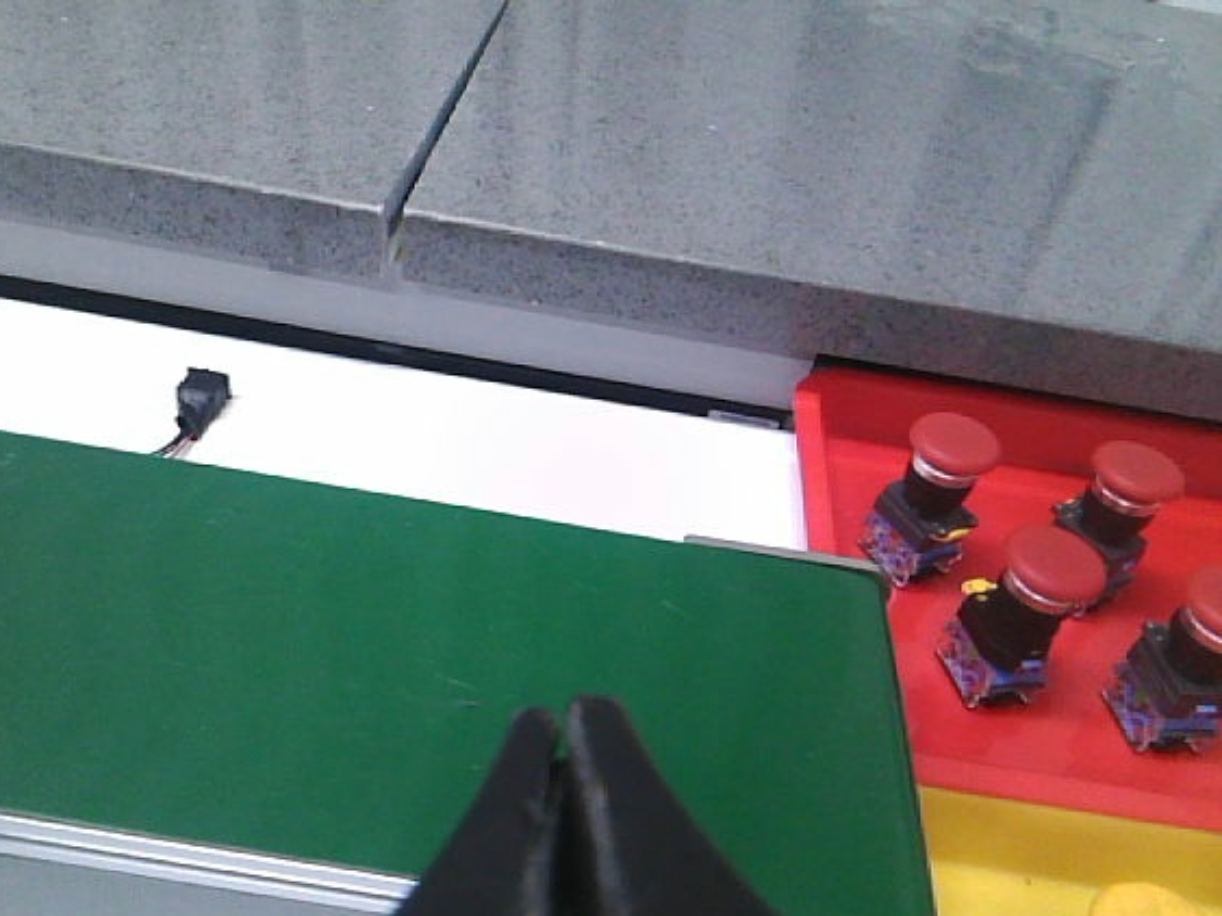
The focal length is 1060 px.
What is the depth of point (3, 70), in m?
0.578
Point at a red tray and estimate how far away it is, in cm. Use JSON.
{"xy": [1055, 749], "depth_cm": 43.3}
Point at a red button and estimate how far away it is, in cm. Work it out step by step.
Location: (949, 443)
Edges: (915, 424), (994, 464)
Size in the image = sqrt((994 - 915)^2 + (464 - 424)^2) = 89 px
Real size ≈ 3.6 cm
Depth = focal length * real size / size in the image = 1060 * 3.6 / 89 = 42.9 cm
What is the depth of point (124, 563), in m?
0.365
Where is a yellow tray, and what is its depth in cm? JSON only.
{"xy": [1023, 869], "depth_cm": 39.0}
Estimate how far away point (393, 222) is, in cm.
52.7
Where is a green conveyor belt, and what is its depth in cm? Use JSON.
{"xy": [124, 641], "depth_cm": 34.1}
